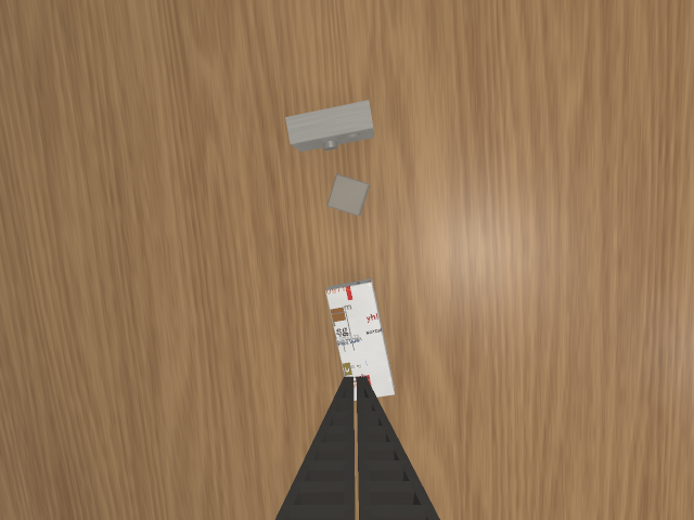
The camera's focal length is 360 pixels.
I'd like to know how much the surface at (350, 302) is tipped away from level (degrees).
0
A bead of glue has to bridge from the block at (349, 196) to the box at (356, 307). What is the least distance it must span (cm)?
7.1
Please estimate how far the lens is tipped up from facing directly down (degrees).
10
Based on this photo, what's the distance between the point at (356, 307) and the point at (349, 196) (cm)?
11.9
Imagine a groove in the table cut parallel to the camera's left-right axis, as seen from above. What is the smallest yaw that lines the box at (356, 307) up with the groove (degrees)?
78
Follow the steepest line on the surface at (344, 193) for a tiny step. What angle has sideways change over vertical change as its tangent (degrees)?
90
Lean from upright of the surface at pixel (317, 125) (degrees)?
90
